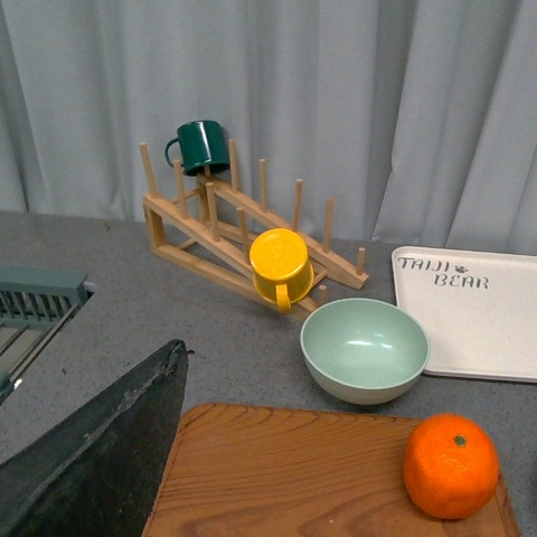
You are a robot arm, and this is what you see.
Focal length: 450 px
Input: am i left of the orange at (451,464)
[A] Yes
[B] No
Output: [A] Yes
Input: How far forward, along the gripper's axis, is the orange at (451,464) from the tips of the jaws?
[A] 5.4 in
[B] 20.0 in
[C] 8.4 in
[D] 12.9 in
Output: [A] 5.4 in
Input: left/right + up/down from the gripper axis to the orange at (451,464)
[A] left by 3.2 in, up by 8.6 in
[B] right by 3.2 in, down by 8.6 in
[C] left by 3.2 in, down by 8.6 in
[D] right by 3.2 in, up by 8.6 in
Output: [B] right by 3.2 in, down by 8.6 in
